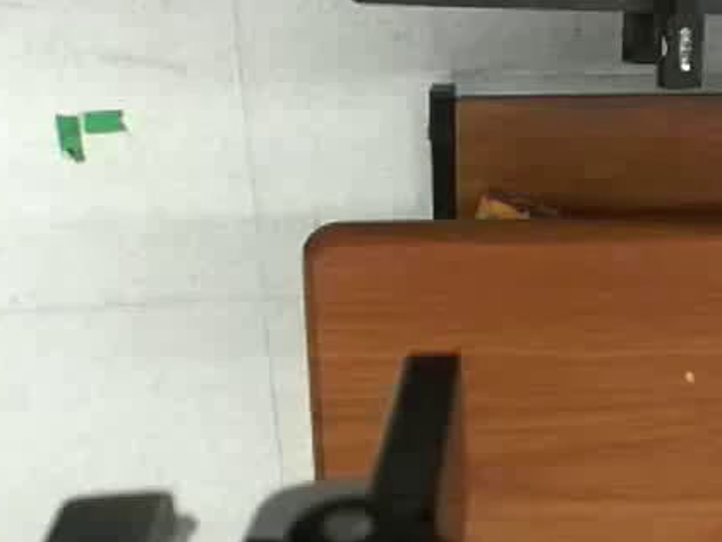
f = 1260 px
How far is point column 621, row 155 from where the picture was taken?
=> It's about 136 cm away.
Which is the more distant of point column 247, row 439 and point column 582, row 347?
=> I'd go with point column 247, row 439.
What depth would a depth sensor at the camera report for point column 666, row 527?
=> Its depth is about 66 cm.
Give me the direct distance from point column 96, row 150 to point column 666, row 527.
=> Close to 94 cm.
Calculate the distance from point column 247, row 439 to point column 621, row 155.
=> roughly 56 cm
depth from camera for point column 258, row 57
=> Point column 258, row 57 sits about 139 cm away.
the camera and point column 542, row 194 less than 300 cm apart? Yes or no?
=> yes
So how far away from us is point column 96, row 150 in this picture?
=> 144 cm.
